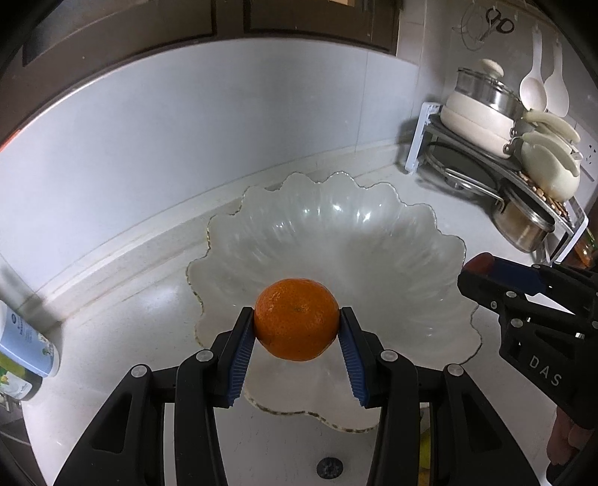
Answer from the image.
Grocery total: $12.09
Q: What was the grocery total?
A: $12.09
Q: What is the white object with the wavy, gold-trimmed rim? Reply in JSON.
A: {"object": "bowl"}
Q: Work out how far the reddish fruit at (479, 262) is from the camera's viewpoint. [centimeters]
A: 12.4 centimetres
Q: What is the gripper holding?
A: The gripper is holding an orange.
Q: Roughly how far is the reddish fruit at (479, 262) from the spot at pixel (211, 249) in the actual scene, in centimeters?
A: 22.9 centimetres
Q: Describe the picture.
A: A black gripper holds a round citrus fruit over a white scalloped bowl on a kitchen counter, with pots and utensils in the corner.
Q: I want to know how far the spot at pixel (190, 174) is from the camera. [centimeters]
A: 24.4 centimetres
